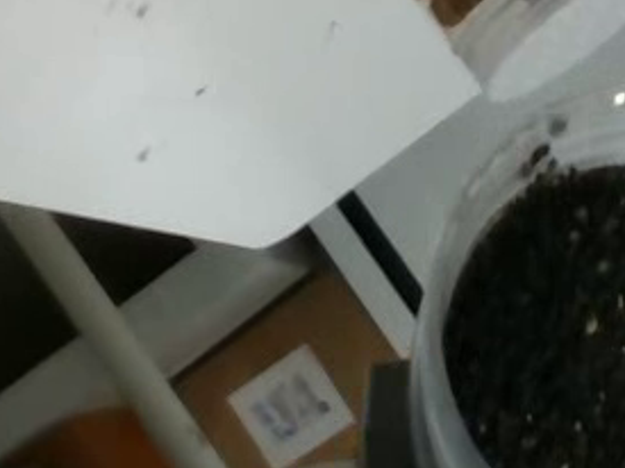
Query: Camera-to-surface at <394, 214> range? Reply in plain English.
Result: I'd estimate 1.25 m.
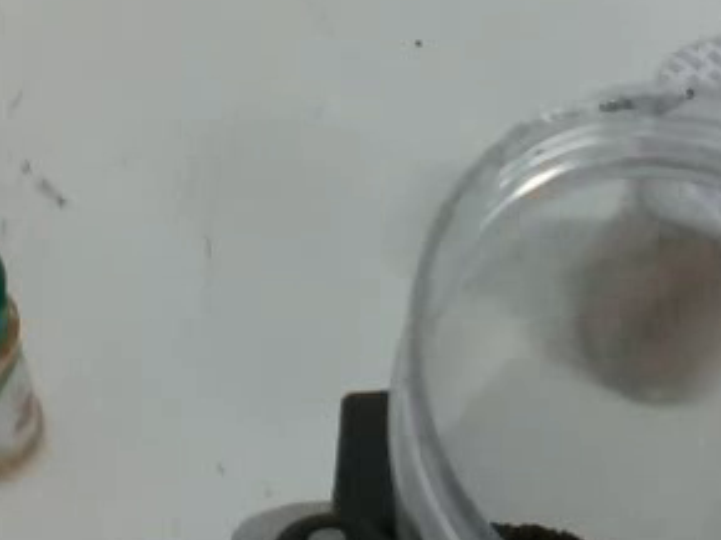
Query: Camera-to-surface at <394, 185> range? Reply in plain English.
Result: I'd estimate 0.56 m.
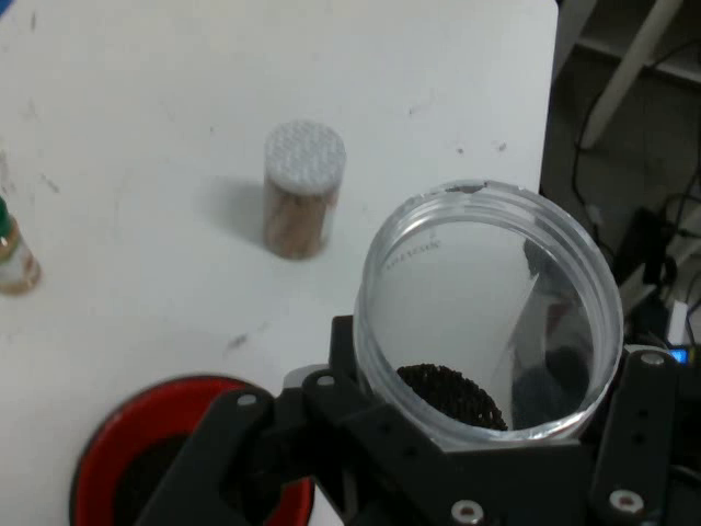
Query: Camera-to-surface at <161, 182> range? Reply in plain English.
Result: I'd estimate 0.62 m.
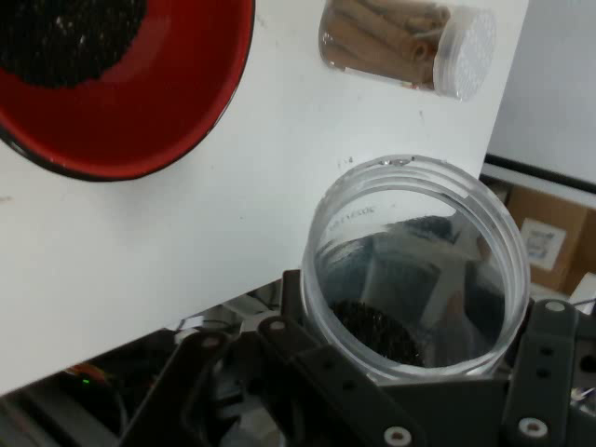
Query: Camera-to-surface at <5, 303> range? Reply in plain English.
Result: I'd estimate 0.31 m.
